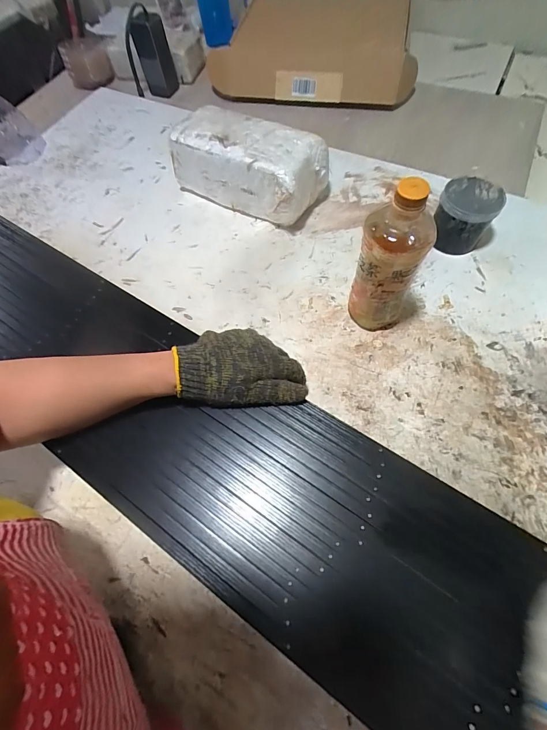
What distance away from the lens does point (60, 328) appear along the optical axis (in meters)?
0.441

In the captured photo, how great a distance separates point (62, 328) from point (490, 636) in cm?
55.1

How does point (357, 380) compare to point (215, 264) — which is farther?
point (215, 264)

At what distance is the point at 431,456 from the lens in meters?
0.398

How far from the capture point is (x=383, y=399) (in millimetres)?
430

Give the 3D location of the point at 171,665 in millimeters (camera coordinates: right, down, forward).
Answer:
(-96, 282, 318)

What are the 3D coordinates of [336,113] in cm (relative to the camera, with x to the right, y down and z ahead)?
(13.8, -55.4, 74.3)

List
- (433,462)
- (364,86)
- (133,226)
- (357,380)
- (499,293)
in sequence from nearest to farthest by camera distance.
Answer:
1. (433,462)
2. (357,380)
3. (499,293)
4. (133,226)
5. (364,86)

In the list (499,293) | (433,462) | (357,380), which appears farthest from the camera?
(499,293)

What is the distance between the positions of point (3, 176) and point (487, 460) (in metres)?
1.034

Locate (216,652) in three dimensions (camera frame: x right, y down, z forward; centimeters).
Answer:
(-5.5, 27.4, 32.1)

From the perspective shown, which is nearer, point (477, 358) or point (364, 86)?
point (477, 358)

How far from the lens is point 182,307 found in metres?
0.517

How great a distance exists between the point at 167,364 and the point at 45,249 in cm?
33.9

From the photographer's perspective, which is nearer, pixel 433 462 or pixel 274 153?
pixel 433 462

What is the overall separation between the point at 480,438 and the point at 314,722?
32.7cm

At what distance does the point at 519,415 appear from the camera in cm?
41.6

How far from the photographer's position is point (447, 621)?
27.8 centimetres

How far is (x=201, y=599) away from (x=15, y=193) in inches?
31.84

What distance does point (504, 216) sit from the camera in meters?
0.568

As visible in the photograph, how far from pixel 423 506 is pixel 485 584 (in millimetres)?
72

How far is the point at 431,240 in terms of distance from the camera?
337mm

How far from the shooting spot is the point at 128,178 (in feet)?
2.292
